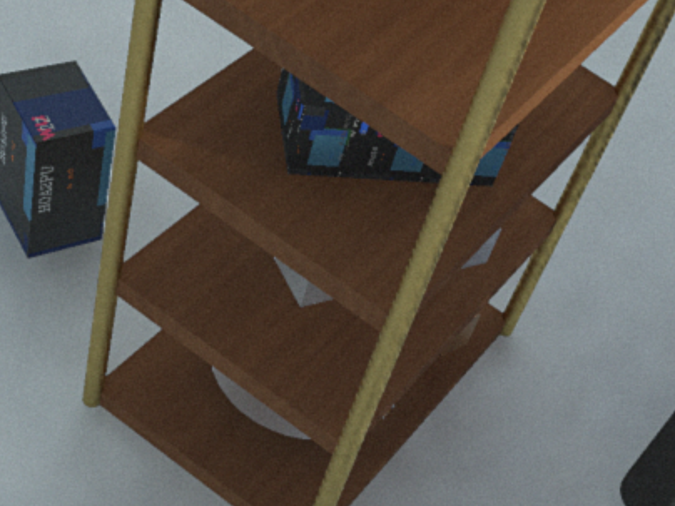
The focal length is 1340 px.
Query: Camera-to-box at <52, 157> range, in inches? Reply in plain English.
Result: Measured from the camera, the box at <52, 157> is 39.3 inches away.
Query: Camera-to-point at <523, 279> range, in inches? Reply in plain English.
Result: Measured from the camera, the point at <523, 279> is 42.3 inches away.
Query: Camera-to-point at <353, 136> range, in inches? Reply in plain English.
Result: Measured from the camera, the point at <353, 136> is 30.9 inches away.
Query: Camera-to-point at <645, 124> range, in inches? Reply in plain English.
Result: Measured from the camera, the point at <645, 124> is 53.3 inches away.
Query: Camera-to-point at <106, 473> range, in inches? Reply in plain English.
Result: Measured from the camera, the point at <106, 473> is 37.9 inches away.
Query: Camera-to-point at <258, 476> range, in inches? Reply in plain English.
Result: Measured from the camera, the point at <258, 476> is 38.1 inches away.
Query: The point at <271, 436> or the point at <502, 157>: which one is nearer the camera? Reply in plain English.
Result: Comparing the point at <271, 436> with the point at <502, 157>, the nearer to the camera is the point at <502, 157>.
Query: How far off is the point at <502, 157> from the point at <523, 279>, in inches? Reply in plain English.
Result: The estimated distance from the point at <502, 157> to the point at <523, 279> is 10.9 inches.
